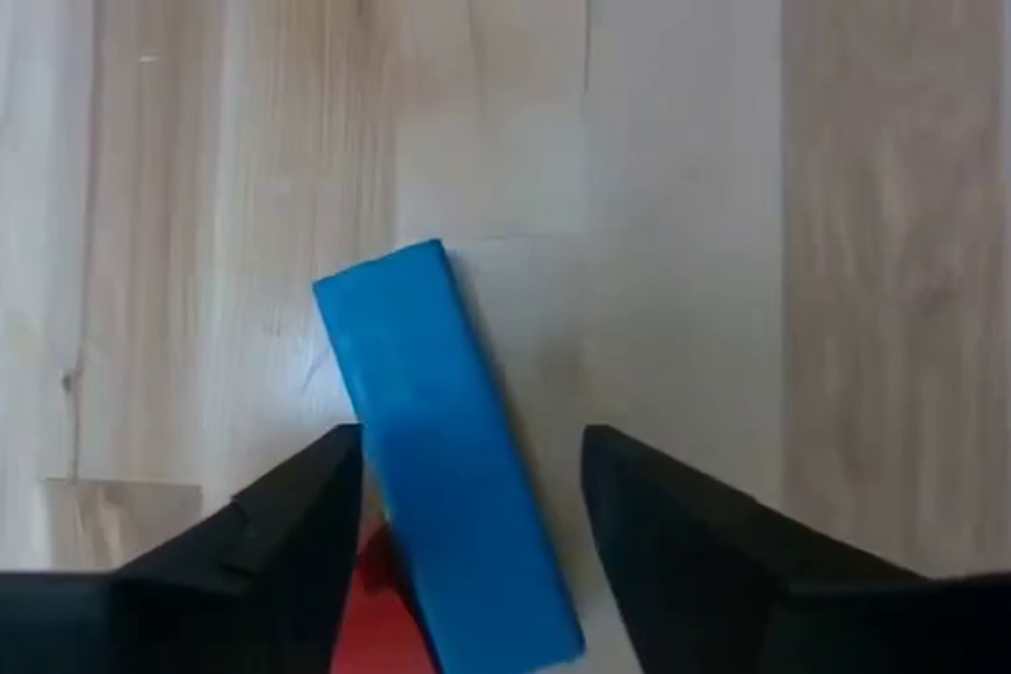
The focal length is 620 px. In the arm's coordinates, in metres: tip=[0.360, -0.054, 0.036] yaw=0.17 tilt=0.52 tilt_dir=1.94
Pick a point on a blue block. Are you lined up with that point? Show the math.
Blue block: pixel (443, 498)
Spot straight below the gripper: (477, 458)
Gap right in the picture ~ -0.006 m
Gap up in the picture ~ -0.008 m
Picture right, in the arm's axes = (cos(yaw), sin(yaw)) = (cos(0.17), sin(0.17)) = (0.986, 0.169)
Picture up, in the arm's axes = (-sin(yaw), cos(yaw)) = (-0.169, 0.986)
Move = gap right * picture right + gap up * picture up = -0.006 * (0.986, 0.169) + (-0.008) * (-0.169, 0.986) = (-0.005, -0.009) m
New position = tip + move = (0.360, -0.054) + (-0.005, -0.009) = (0.355, -0.063) m
Length of the move = sqrt((-0.005)**2 + (-0.009)**2) = 0.010 m
Lined up (within 0.02 m)? 0.010 < 0.02, so yes
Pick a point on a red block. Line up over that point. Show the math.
Red block: pixel (372, 609)
Spot straight below the gripper: (477, 458)
Gap right in the picture ~ -0.023 m
Gap up in the picture ~ -0.032 m
Picture right, in the arm's axes = (cos(yaw), sin(yaw)) = (cos(0.17), sin(0.17)) = (0.986, 0.169)
Picture up, in the arm's axes = (-sin(yaw), cos(yaw)) = (-0.169, 0.986)
Move = gap right * picture right + gap up * picture up = -0.023 * (0.986, 0.169) + (-0.032) * (-0.169, 0.986) = (-0.017, -0.035) m
New position = tip + move = (0.360, -0.054) + (-0.017, -0.035) = (0.343, -0.089) m
Length of the move = sqrt((-0.017)**2 + (-0.035)**2) = 0.039 m
Lined up before the move (within 0.02 m)? 0.039 >= 0.02, so no
